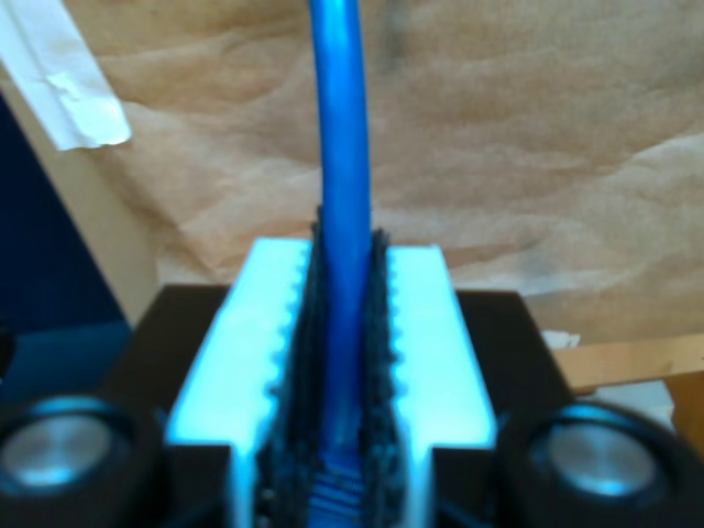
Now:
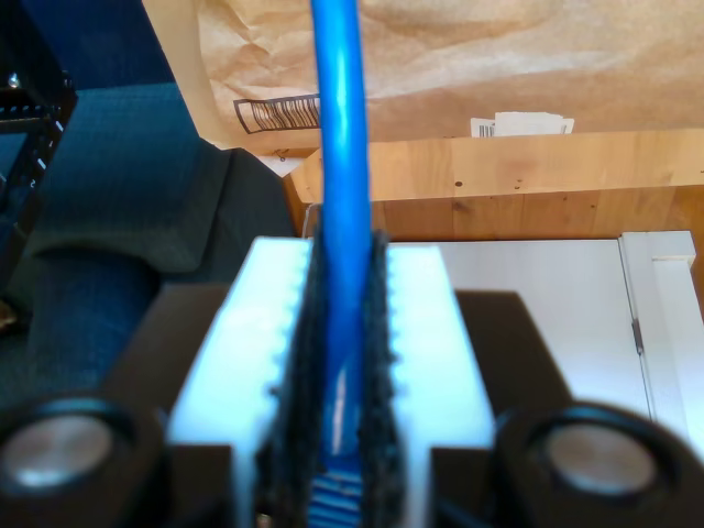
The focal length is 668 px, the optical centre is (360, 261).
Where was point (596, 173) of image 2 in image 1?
[593, 368]
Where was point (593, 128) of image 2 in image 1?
[600, 340]
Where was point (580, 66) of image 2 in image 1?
[583, 285]
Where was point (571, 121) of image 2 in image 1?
[577, 336]
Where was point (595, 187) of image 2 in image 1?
[593, 382]
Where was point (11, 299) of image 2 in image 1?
out of view
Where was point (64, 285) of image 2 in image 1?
out of view
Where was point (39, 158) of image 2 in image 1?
out of view
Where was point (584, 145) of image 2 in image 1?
hidden
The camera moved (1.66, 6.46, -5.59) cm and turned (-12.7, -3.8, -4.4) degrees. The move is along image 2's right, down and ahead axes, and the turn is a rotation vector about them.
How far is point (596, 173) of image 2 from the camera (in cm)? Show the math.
Same point in image 1: (593, 368)
Lens distortion: small
Without the rotation = (593, 368) rotated by (12.7, 3.8, 4.4) degrees = (637, 239)
Disparity in y = 239 − 173 = 66 px
Pixels from centre = 239 − 261 = -22 px
Depth = (focal length × move down − pixels from centre × move ahead) ÷ disparity = (668 × 6.46 − (-22) × (-5.59)) ÷ 66 = (4315.28 − 122.98) ÷ 66 = 4192.3 ÷ 66 = 63.5 cm
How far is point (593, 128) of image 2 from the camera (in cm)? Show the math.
Same point in image 1: (600, 340)
Lens distortion: small
Without the rotation = (600, 340) rotated by (12.7, 3.8, 4.4) degrees = (649, 212)
Disparity in y = 212 − 128 = 84 px
Pixels from centre = 212 − 261 = -49 px
Depth = (focal length × move down − pixels from centre × move ahead) ÷ disparity = (668 × 6.46 − (-49) × (-5.59)) ÷ 84 = (4315.28 − 273.91) ÷ 84 = 4041.37 ÷ 84 = 48.1 cm
